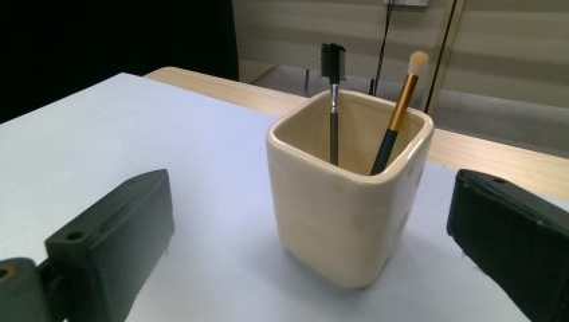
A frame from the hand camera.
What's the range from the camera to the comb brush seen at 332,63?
20.7 cm
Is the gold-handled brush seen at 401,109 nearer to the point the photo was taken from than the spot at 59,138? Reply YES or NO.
YES
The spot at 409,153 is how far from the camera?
15.3 cm
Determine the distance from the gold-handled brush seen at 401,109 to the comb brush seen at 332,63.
5.9 cm
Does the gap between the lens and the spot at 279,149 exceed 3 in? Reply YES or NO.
YES
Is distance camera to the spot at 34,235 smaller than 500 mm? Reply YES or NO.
YES
